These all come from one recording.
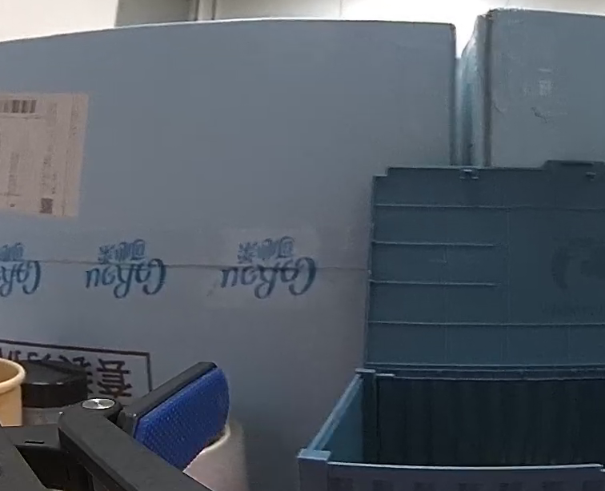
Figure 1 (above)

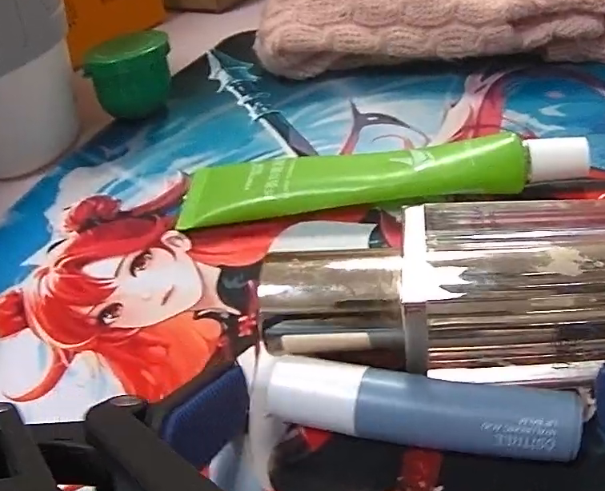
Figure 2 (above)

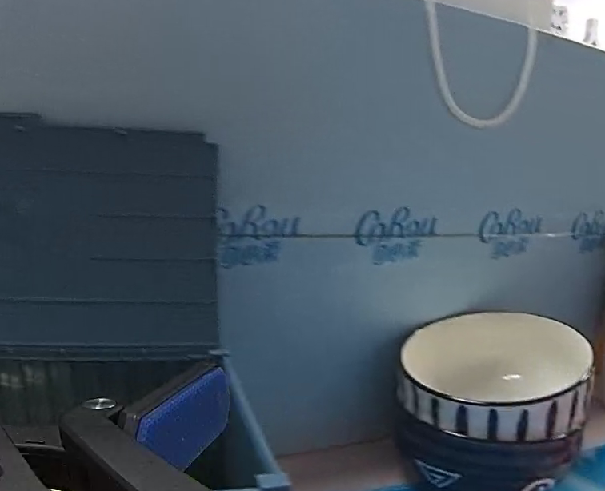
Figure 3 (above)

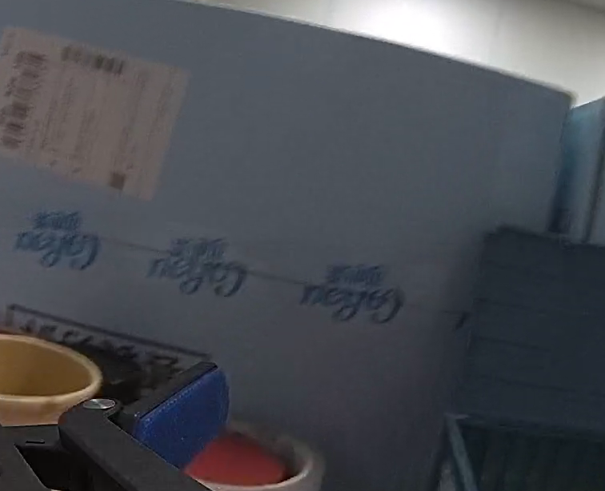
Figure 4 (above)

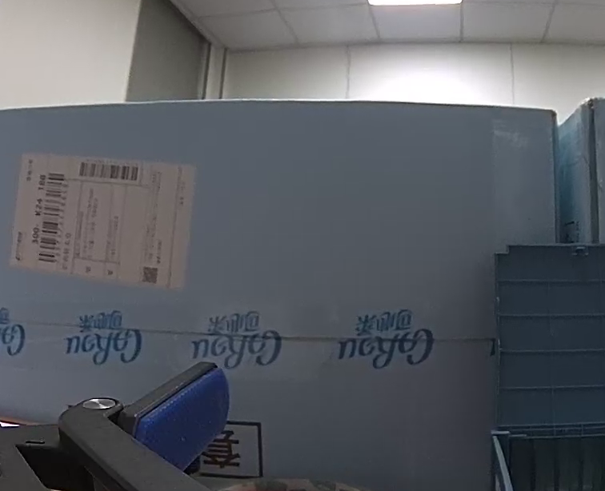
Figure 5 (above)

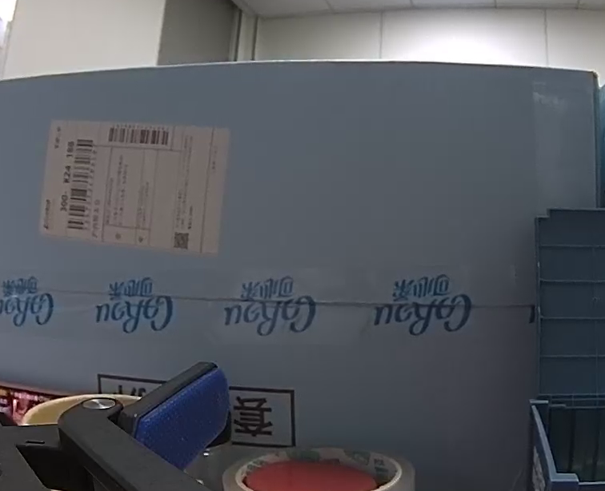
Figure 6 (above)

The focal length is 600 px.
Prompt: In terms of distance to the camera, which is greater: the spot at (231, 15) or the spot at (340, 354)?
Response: The spot at (231, 15)

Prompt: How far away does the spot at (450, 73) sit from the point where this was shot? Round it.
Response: 32 cm

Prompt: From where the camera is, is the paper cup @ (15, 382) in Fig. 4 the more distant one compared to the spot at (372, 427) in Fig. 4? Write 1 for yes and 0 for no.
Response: 0

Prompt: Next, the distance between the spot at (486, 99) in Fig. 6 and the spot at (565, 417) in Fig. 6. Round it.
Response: 18 cm

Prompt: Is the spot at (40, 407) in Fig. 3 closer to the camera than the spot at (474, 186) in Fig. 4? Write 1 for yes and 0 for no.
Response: 1

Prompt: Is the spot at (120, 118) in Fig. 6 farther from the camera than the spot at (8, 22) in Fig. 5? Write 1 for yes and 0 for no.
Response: 0

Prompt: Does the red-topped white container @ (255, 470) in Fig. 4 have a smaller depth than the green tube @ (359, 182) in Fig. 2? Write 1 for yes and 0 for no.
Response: 0

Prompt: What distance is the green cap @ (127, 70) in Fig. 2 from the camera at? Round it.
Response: 27 cm

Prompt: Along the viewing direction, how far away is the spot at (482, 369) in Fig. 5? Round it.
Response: 32 cm

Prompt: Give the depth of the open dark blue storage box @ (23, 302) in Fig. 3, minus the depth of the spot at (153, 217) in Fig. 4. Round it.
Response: -8 cm

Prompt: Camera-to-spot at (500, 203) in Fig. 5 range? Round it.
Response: 33 cm

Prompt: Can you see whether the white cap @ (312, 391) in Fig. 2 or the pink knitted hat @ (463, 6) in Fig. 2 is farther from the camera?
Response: The pink knitted hat

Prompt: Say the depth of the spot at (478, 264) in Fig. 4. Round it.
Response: 32 cm

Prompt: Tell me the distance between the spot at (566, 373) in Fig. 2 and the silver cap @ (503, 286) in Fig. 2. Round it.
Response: 3 cm

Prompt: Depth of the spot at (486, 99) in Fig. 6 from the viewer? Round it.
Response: 31 cm

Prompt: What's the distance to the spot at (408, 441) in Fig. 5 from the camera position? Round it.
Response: 32 cm

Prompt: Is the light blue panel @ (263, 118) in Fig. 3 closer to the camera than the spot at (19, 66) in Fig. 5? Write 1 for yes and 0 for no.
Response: 1

